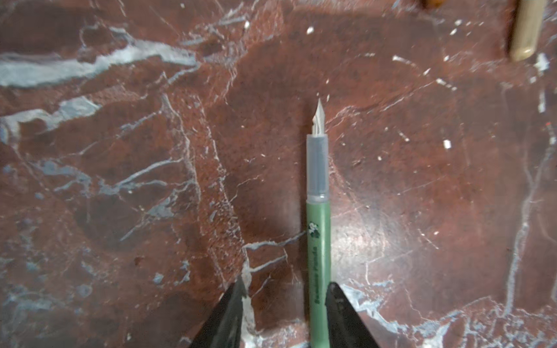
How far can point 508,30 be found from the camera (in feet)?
0.416

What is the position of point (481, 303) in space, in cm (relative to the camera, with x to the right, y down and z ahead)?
(12.8, 7.6, 13.6)

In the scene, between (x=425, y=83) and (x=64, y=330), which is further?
(x=425, y=83)

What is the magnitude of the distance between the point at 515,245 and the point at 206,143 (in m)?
0.197

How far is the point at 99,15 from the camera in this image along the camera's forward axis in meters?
0.093

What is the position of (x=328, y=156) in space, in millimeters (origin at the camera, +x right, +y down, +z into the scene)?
(26, -8, 114)

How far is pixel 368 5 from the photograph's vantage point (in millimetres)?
112

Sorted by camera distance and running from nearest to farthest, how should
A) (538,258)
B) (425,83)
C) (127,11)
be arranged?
(127,11)
(425,83)
(538,258)

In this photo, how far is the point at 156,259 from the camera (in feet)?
0.341

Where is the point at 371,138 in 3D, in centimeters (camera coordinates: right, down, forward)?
(5.0, -1.8, 11.7)

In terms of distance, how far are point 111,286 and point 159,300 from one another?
0.069ft

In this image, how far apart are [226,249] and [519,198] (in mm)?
182

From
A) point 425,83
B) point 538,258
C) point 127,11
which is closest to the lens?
point 127,11

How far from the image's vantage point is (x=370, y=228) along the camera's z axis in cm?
12.0

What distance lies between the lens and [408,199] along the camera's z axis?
12.3 cm

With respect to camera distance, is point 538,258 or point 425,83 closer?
point 425,83

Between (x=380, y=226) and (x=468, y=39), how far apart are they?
11.3cm

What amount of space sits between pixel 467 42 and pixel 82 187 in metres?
0.209

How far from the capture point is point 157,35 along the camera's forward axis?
0.097 m

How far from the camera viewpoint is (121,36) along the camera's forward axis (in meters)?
0.095

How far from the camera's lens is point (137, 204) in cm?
10.1

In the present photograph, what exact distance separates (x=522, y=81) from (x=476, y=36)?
42 mm

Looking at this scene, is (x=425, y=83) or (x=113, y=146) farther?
(x=425, y=83)
